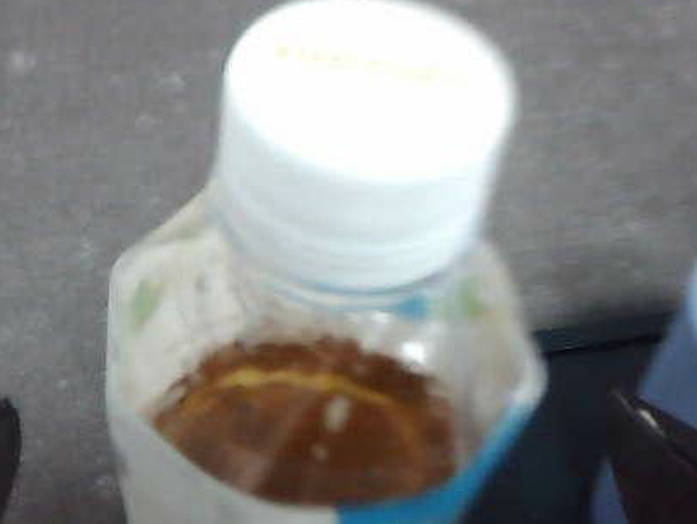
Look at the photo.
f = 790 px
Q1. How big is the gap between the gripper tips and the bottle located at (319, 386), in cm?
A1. about 0.5 cm

